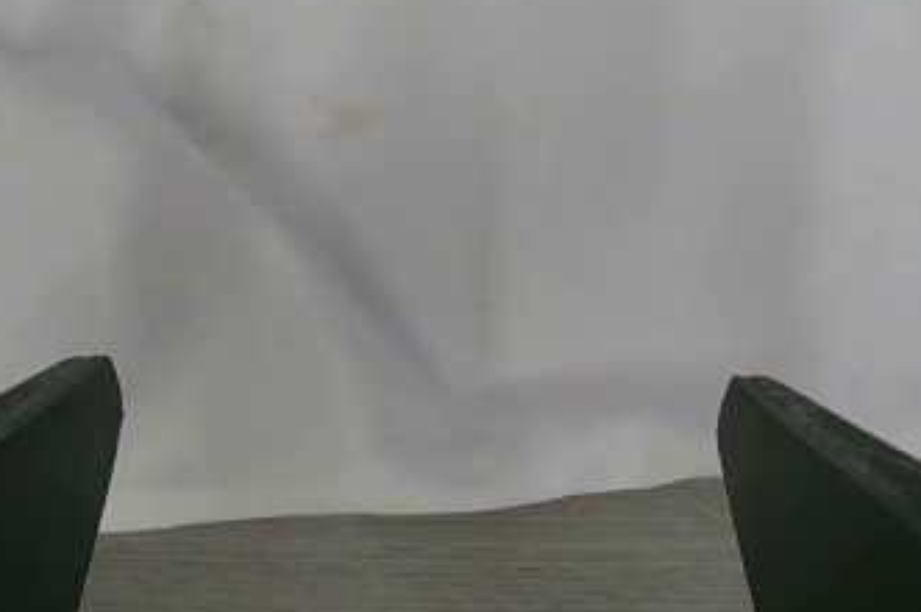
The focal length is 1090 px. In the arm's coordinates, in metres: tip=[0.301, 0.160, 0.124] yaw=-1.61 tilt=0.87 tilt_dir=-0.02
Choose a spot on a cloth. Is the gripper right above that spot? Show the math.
Cloth: pixel (449, 34)
Where the gripper would land: (433, 345)
Offset right in the image ≈ 0.003 m
Offset up in the image ≈ 0.072 m
Image right, in the arm's axes = (cos(yaw), sin(yaw)) = (cos(-1.61), sin(-1.61)) = (-0.039, -0.999)
Image up, in the arm's axes = (-sin(yaw), cos(yaw)) = (0.999, -0.039)
Move = offset right × image right + offset up × image up = 0.003 × (-0.039, -0.999) + 0.072 × (0.999, -0.039) = (0.072, -0.006) m
Goal = tip + move = (0.301, 0.160) + (0.072, -0.006) = (0.373, 0.154) m
Length of the move = √(0.072² + (-0.006)²) = 0.072 m
Lined up (within 0.02 m)? 0.072 ≥ 0.02, so no
